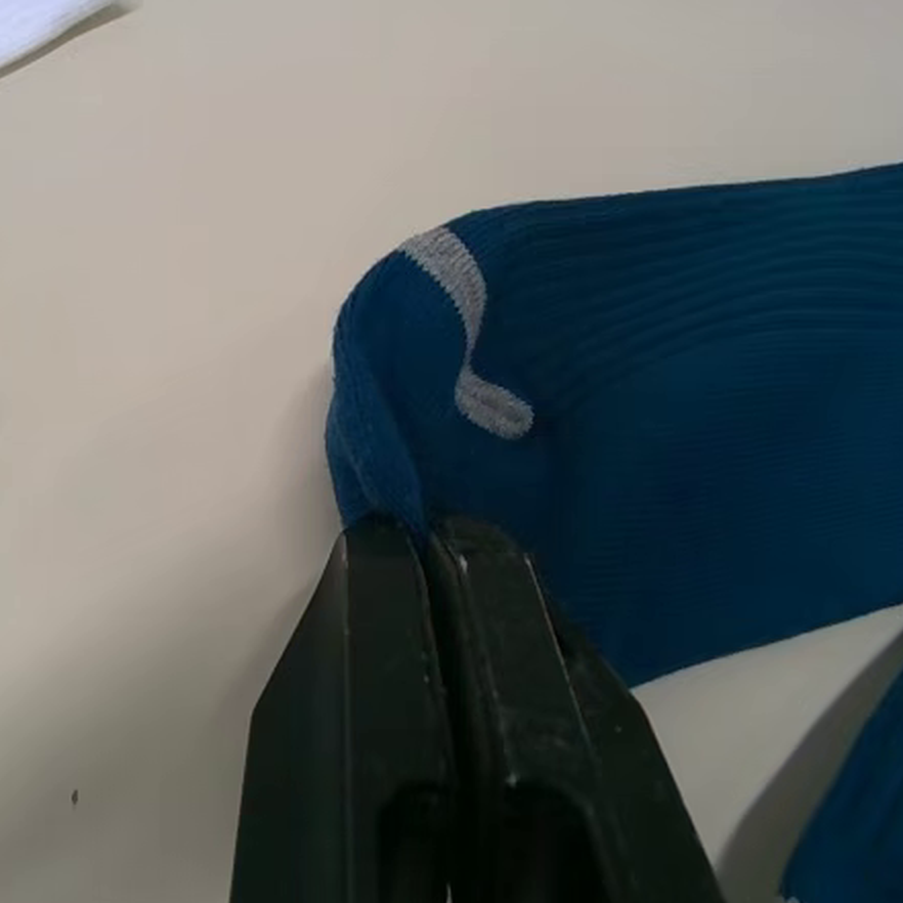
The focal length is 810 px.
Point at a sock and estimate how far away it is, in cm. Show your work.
Pixel: (652, 367)
Endpoints: (647, 192), (708, 657)
Size in pixels = √((708 - 647)² + (657 - 192)²) = 469 px
Physical size ≈ 7.1 cm
Distance = focal length · physical size / size in pixels = 810 · 7.1 / 469 = 12.3 cm
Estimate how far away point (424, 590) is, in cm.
7.4
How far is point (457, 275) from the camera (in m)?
0.11
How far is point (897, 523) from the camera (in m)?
0.12
